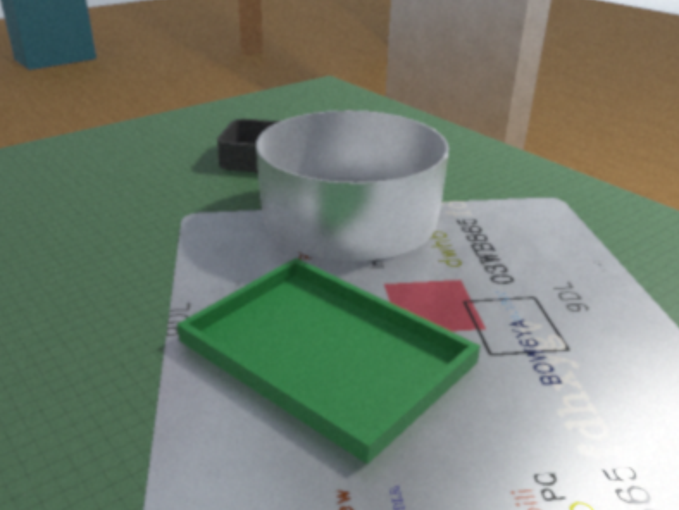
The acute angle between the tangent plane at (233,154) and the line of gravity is 0°.
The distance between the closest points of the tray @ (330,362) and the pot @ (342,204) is 0.033 metres.
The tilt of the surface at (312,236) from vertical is 4°.
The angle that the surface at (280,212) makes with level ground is 87°.
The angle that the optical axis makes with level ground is 31°.
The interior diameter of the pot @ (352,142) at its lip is 0.188 metres.
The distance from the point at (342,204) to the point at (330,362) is 0.164 metres.
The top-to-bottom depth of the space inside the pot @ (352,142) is 0.080 metres.
